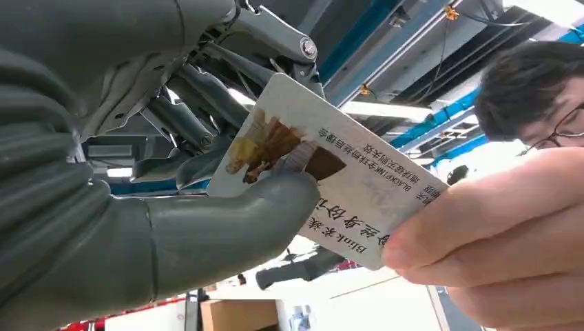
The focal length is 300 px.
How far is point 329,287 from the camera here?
40.9 centimetres

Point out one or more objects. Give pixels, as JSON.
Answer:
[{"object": "card", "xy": [324, 172]}]
